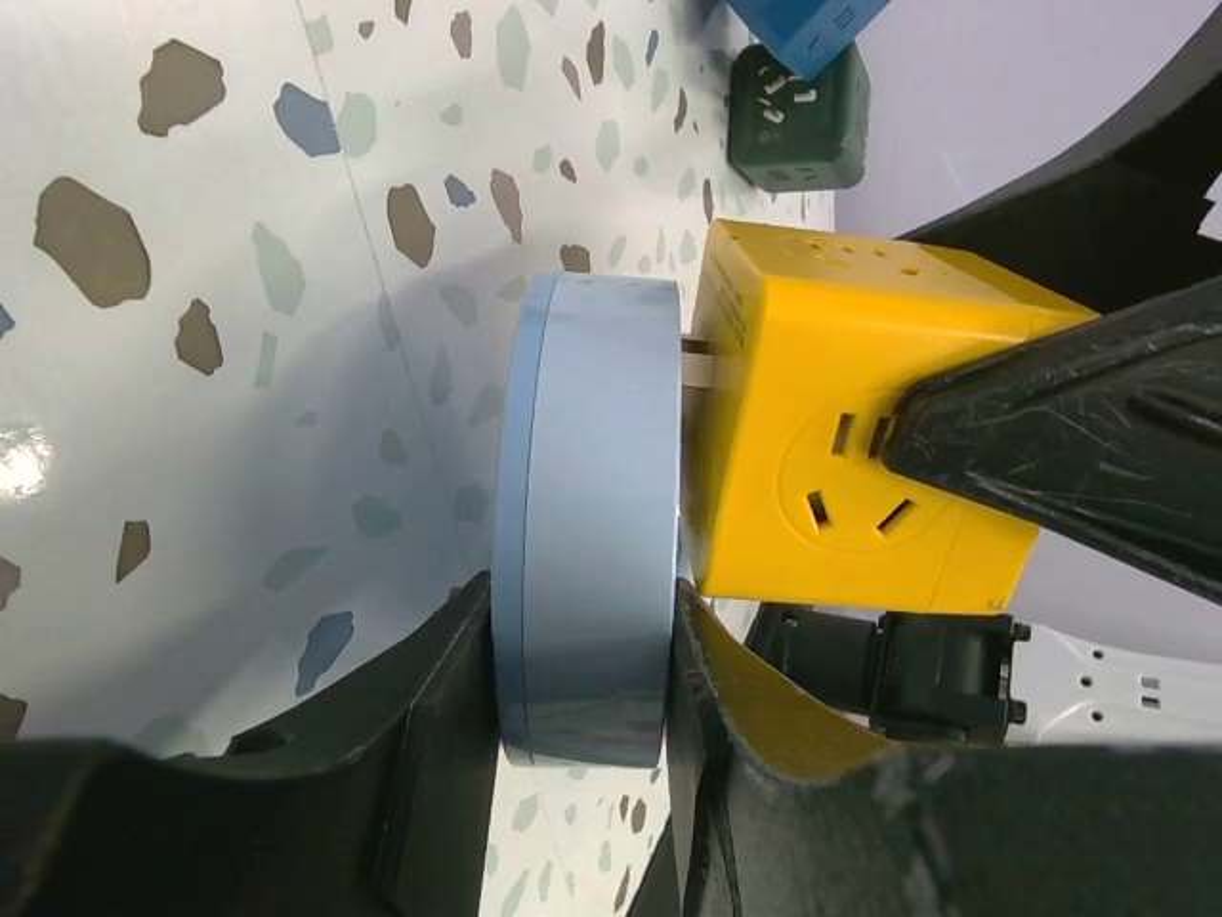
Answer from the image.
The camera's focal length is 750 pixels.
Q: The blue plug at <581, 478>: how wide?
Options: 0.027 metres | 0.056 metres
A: 0.027 metres
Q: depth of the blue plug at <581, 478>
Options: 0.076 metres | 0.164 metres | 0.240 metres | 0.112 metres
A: 0.112 metres
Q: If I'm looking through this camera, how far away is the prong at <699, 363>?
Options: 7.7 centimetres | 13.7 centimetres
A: 13.7 centimetres
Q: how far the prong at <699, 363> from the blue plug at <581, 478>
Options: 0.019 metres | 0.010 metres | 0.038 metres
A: 0.038 metres
